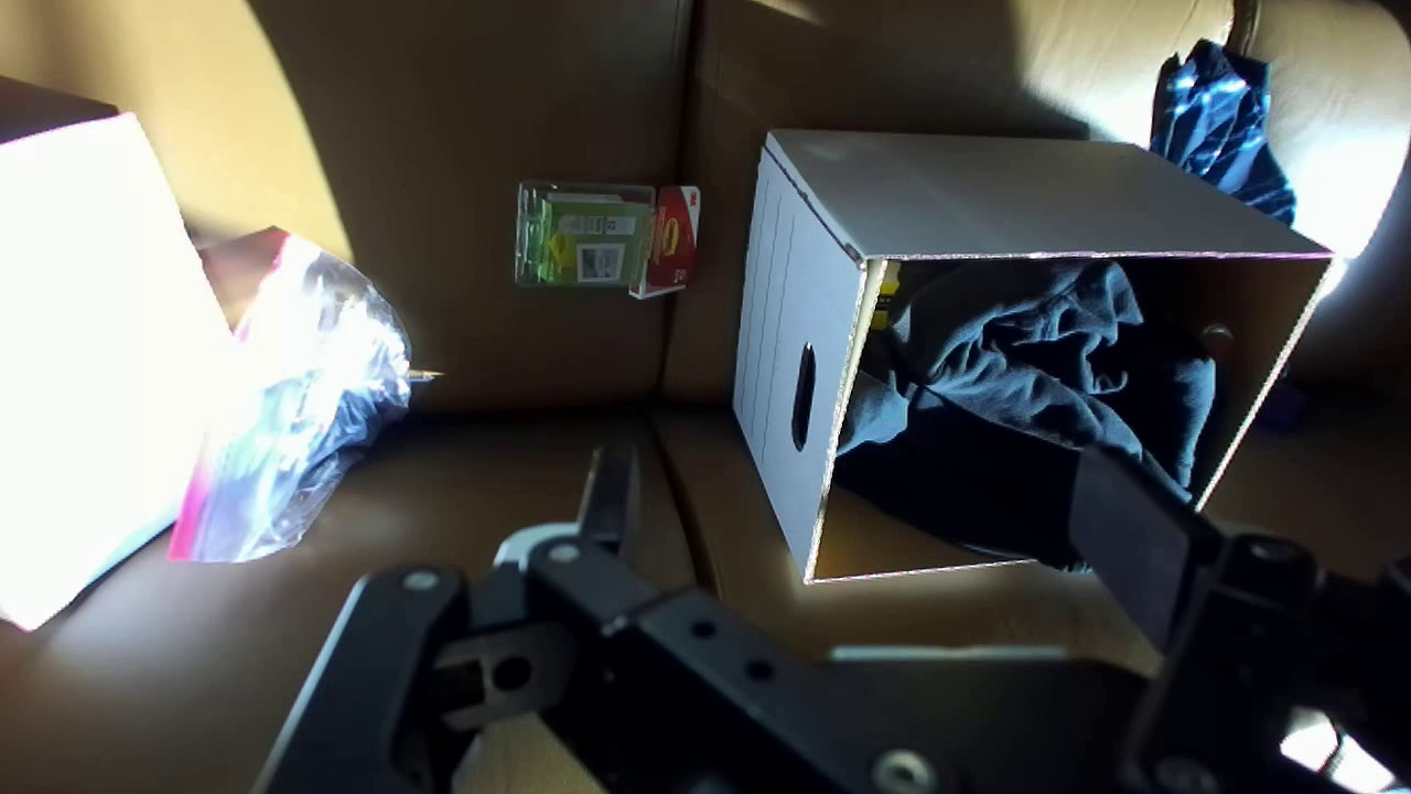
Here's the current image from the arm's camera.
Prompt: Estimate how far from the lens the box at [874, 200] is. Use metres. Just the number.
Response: 0.624

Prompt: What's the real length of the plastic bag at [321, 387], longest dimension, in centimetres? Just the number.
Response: 24.7

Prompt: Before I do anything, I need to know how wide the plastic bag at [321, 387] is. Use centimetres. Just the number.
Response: 12.6

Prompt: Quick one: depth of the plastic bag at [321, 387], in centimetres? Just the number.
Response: 69.1

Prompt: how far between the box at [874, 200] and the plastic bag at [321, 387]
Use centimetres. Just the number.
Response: 48.5

